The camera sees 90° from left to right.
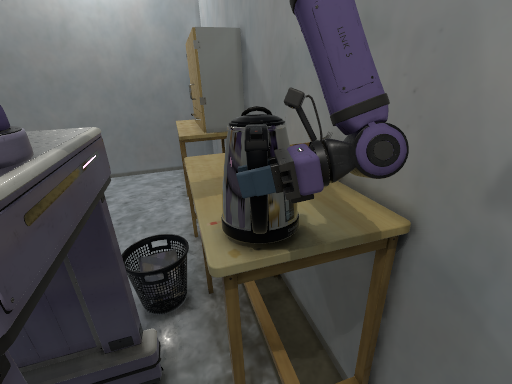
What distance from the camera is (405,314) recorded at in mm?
625

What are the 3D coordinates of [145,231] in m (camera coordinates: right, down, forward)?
(-0.867, 0.310, 2.029)

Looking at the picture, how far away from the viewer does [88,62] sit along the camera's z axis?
9.166 ft

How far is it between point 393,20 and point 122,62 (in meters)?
3.138

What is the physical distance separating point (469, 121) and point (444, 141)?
0.169 feet

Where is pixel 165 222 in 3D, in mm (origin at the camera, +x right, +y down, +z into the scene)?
(-754, 254, 2152)

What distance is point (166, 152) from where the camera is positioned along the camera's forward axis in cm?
337.2

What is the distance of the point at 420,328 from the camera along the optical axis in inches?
23.14

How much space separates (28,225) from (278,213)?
0.355m

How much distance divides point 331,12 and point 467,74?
10.39 inches

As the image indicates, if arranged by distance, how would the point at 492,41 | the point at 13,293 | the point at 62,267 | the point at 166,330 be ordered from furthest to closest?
the point at 166,330 → the point at 62,267 → the point at 492,41 → the point at 13,293

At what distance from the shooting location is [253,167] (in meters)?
0.376

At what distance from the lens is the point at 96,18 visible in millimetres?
2683

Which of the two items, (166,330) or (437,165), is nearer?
(437,165)

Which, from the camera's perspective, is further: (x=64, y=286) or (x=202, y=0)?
(x=202, y=0)

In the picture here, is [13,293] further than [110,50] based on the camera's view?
No

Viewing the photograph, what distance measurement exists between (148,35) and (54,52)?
961 millimetres

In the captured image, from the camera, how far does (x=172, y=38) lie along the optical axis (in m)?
2.944

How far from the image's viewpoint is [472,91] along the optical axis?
16.40 inches

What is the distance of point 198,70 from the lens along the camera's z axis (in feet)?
5.107

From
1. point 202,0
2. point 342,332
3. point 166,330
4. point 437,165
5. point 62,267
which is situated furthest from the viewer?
point 202,0

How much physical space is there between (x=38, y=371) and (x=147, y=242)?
0.639 m

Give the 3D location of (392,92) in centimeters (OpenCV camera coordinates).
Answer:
(29.9, -21.8, 56.6)
